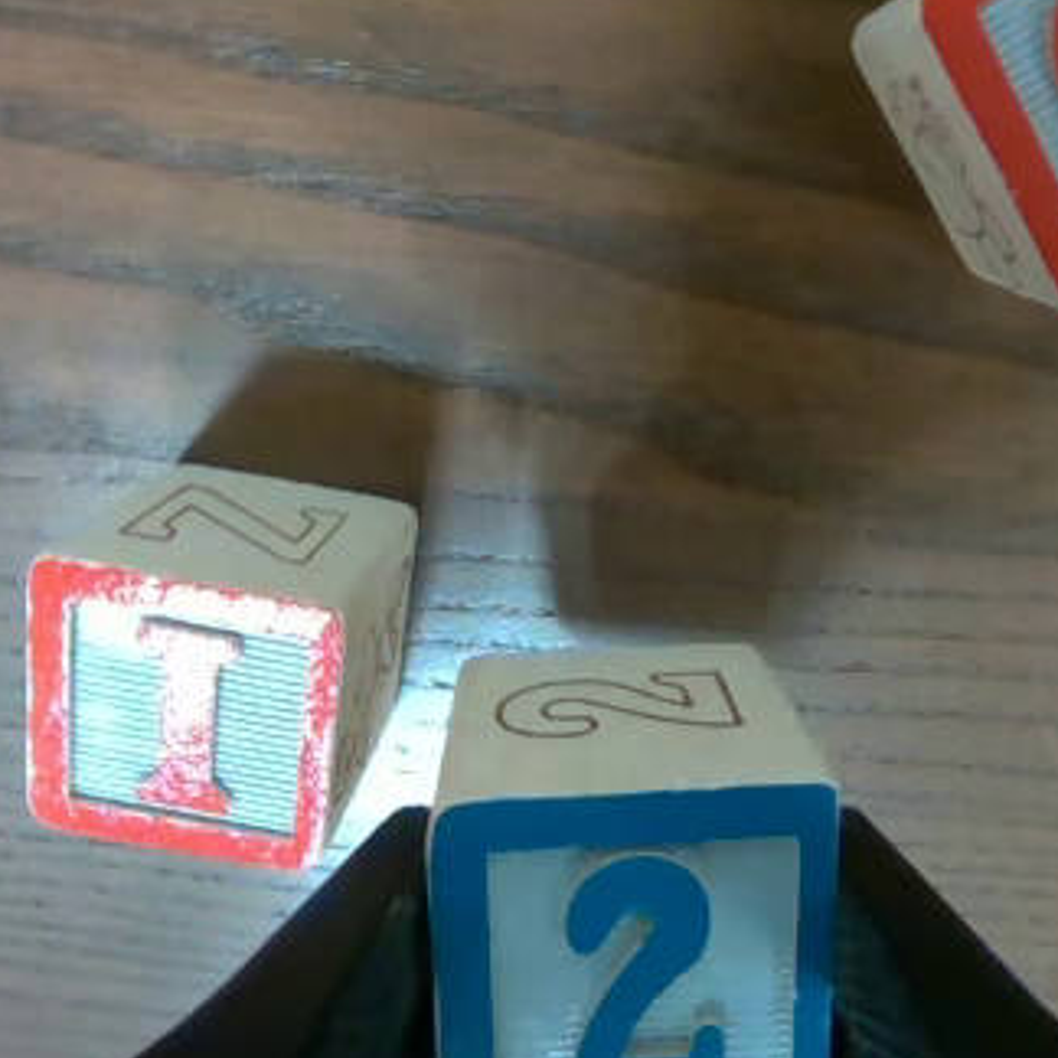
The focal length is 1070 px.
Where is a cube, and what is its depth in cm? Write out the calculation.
Pixel: (635, 817)
Edge pixels: (429, 862), (834, 862)
Size in pixels = 834 - 429 = 405 px
Real size ≈ 2.9 cm
Distance from the camera = focal length * real size / size in pixels = 1070 * 2.9 / 405 = 7.7 cm
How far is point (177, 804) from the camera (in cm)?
10.4
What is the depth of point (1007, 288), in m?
0.115
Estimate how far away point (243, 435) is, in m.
0.123
